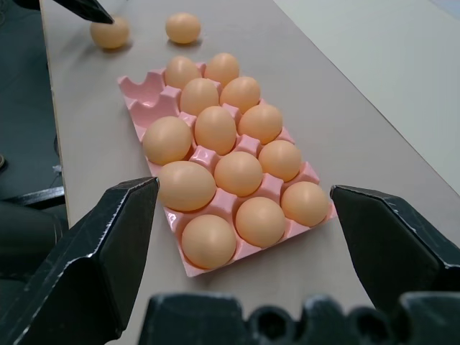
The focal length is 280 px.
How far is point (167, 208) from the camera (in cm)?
22.8
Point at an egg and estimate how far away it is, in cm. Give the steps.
Position in the image: (187, 185)
Endpoints: (187, 161), (187, 210)
Size in pixels = 210 − 161 = 49 px
Actual size ≈ 4.1 cm
Distance from the camera = focal length × actual size ÷ size in pixels = 280 × 4.1 ÷ 49 = 23.4 cm
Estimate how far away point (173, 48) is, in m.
0.42
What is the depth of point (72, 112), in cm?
32.3
